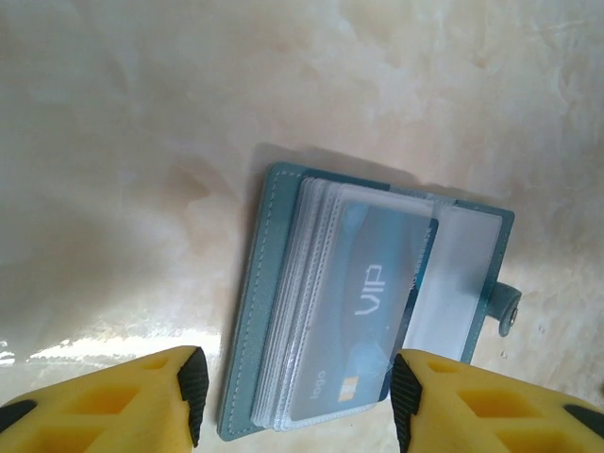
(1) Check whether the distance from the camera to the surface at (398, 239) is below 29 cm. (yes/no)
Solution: Yes
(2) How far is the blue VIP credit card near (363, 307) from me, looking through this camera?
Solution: Around 14.4 cm.
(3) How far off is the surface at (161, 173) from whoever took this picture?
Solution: Roughly 10.7 cm from the viewpoint.
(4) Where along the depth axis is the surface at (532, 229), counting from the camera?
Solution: About 23.9 cm.
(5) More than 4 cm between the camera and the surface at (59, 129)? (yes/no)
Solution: Yes
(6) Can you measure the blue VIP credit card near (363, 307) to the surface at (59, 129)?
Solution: ~11.4 cm
